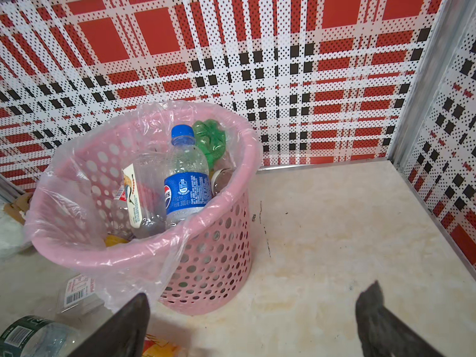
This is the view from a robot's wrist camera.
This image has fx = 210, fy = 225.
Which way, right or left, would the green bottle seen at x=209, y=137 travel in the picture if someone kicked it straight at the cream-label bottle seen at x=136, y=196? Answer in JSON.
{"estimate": "left"}
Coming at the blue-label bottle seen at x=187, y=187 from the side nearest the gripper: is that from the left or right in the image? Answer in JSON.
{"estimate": "right"}
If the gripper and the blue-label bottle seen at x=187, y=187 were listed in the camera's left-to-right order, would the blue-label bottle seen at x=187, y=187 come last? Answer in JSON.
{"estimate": "no"}
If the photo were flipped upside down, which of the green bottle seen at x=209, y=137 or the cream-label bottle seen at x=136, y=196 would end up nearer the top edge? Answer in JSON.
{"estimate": "the cream-label bottle"}
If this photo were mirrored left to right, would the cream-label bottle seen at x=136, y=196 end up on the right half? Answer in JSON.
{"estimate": "yes"}
